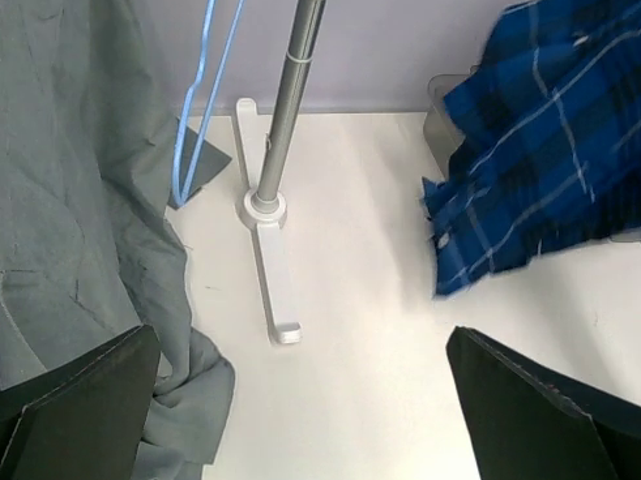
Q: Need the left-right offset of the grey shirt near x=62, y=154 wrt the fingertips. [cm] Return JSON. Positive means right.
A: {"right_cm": -15.0}
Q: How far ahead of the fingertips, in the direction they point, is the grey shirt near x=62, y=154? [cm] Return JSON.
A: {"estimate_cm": 17.0}
